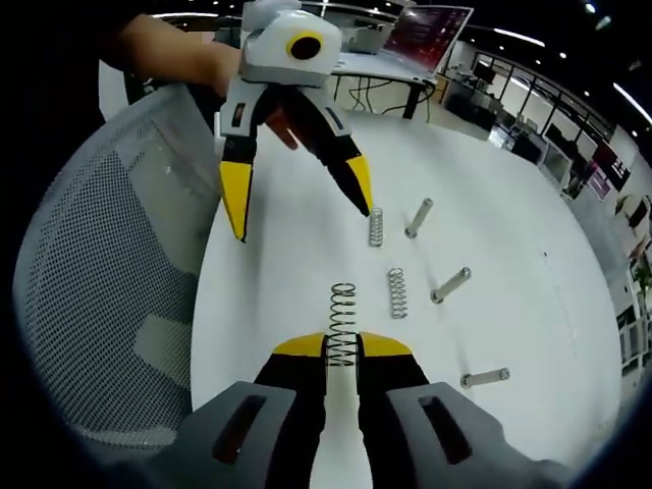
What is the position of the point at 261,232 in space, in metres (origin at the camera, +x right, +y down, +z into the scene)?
(-0.084, -0.009, 0.237)

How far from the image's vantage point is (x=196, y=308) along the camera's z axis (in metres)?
0.17

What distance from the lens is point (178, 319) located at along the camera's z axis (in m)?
0.17

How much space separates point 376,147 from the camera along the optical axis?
39.5cm

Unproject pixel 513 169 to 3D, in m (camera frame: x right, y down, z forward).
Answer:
(0.608, -0.242, 0.517)

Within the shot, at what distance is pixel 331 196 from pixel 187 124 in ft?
0.76

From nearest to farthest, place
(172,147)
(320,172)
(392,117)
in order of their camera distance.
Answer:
(172,147) → (320,172) → (392,117)

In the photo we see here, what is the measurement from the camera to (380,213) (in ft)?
0.87

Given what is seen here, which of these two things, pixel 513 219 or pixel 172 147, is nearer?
pixel 172 147

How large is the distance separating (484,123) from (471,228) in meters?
5.31

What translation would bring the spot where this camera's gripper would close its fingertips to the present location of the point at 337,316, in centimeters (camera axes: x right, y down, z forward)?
(-0.1, 0.8, 6.5)

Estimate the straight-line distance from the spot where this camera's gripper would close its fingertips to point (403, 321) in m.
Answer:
0.10

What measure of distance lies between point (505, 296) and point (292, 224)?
30.0 cm

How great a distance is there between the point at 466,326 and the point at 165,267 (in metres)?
0.33

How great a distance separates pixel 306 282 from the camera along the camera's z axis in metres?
0.21

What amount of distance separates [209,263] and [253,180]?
0.14 metres

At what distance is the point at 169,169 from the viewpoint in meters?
0.19

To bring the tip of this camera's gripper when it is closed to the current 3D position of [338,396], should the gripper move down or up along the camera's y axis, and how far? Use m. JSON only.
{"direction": "down", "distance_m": 0.068}

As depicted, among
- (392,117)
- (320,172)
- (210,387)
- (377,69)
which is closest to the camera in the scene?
(210,387)

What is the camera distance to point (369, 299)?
205 millimetres

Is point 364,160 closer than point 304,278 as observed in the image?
Yes

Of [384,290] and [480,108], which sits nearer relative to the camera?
[384,290]

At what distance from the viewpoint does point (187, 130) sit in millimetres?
213

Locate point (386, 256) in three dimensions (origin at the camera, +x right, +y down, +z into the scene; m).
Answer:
(0.058, 0.017, 0.239)

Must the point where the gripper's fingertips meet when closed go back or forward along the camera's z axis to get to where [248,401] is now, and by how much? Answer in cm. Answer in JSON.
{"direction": "back", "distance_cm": 7.5}

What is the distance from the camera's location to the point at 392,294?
0.688 feet

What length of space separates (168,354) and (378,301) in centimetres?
22.3
